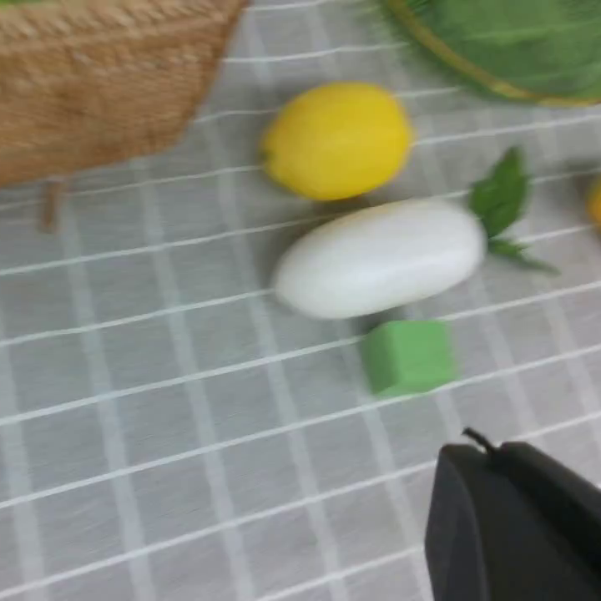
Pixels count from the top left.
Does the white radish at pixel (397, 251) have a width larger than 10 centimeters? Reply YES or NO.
NO
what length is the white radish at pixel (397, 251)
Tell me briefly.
Maybe 12.0 centimeters.
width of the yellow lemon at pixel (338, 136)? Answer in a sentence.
My estimate is 8.4 centimeters.
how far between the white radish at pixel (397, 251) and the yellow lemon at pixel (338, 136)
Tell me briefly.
Around 7.2 centimeters, point to point.
